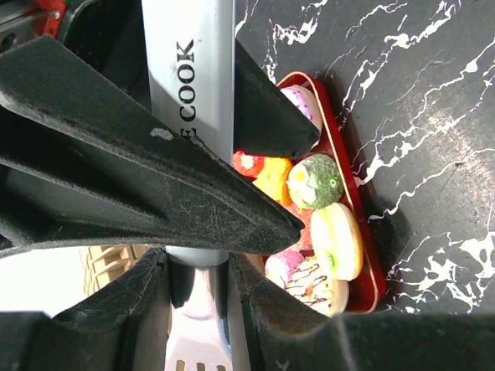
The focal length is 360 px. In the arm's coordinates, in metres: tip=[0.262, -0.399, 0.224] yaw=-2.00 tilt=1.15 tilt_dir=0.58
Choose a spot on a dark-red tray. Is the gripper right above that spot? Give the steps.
Dark-red tray: at (368, 289)
Going straight down, the gripper lands at: (477, 178)
Offset right in the picture ≈ -0.058 m
Offset up in the picture ≈ -0.121 m
Picture right, in the arm's axes = (cos(yaw), sin(yaw)) = (cos(-2.00), sin(-2.00)) = (-0.416, -0.909)
Picture up, in the arm's axes = (-sin(yaw), cos(yaw)) = (0.909, -0.416)
Move = offset right × picture right + offset up × picture up = -0.058 × (-0.416, -0.909) + (-0.121) × (0.909, -0.416) = (-0.086, 0.103) m
Goal = tip + move = (0.262, -0.399) + (-0.086, 0.103) = (0.176, -0.296) m
Length of the move = √((-0.086)² + 0.103²) = 0.134 m
Lined up (within 0.02 m)? 0.134 ≥ 0.02, so no
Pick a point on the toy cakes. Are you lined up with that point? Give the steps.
Toy cakes: at (315, 180)
Going straight down, the gripper lands at: (477, 178)
Offset right in the picture ≈ -0.119 m
Offset up in the picture ≈ -0.030 m
Picture right, in the arm's axes = (cos(yaw), sin(yaw)) = (cos(-2.00), sin(-2.00)) = (-0.416, -0.909)
Picture up, in the arm's axes = (-sin(yaw), cos(yaw)) = (0.909, -0.416)
Move = offset right × picture right + offset up × picture up = -0.119 × (-0.416, -0.909) + (-0.030) × (0.909, -0.416) = (0.022, 0.121) m
Goal = tip + move = (0.262, -0.399) + (0.022, 0.121) = (0.284, -0.278) m
Length of the move = √(0.022² + 0.121²) = 0.123 m
Lined up (within 0.02 m)? 0.123 ≥ 0.02, so no
